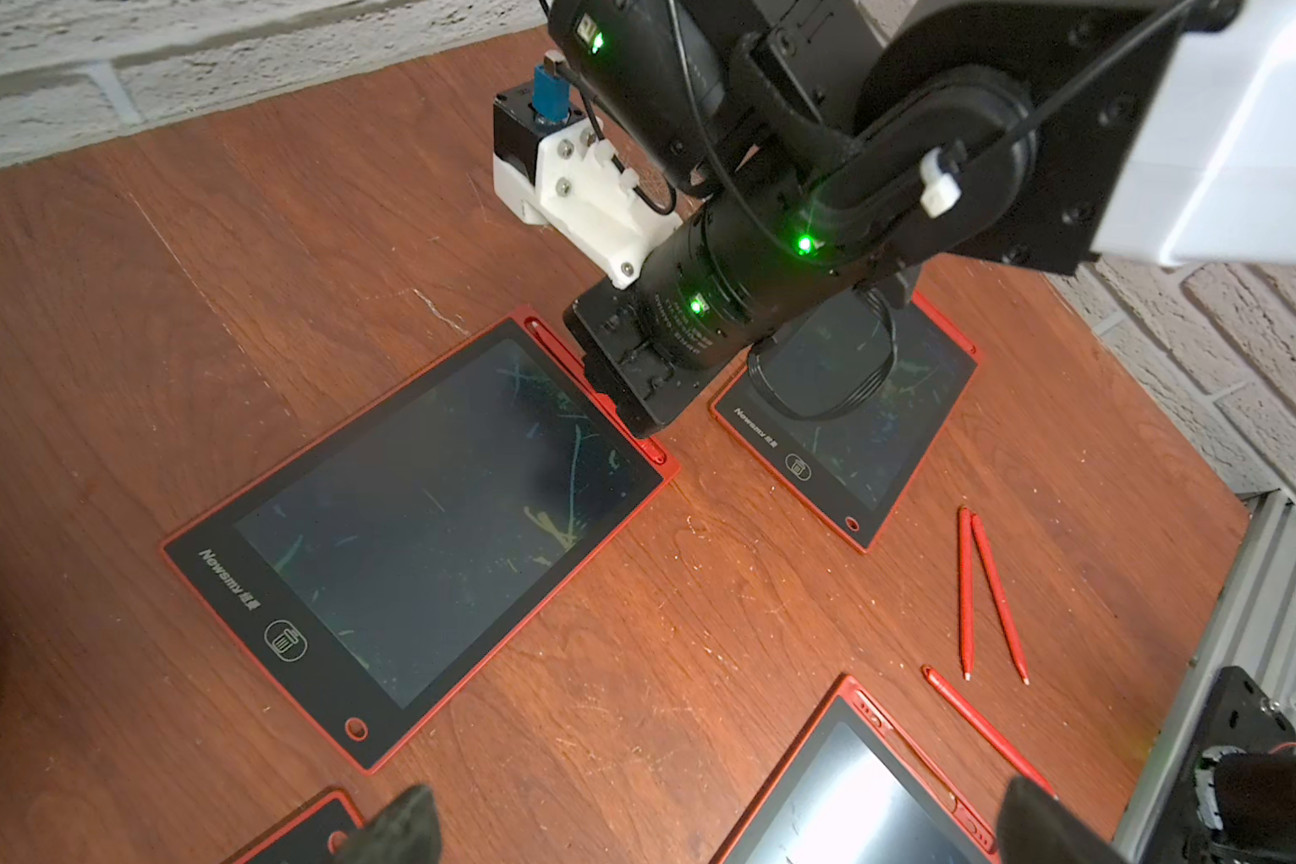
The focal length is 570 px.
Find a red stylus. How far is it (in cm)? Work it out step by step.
Pixel: (965, 517)
Edge pixels: (963, 506), (967, 679)
Apparent span = √((967 - 963)² + (679 - 506)²) = 173 px
True span ≈ 11.4 cm
Distance = focal length × true span / apparent span = 570 × 11.4 / 173 = 37.6 cm
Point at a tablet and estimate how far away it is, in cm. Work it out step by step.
Pixel: (378, 563)
Edge pixels: (340, 426), (522, 623)
Apparent span = √((522 - 340)² + (623 - 426)²) = 268 px
True span ≈ 14.2 cm
Distance = focal length × true span / apparent span = 570 × 14.2 / 268 = 30.2 cm
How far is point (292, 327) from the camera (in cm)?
32.0
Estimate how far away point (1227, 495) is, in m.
0.52
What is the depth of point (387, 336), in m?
0.34
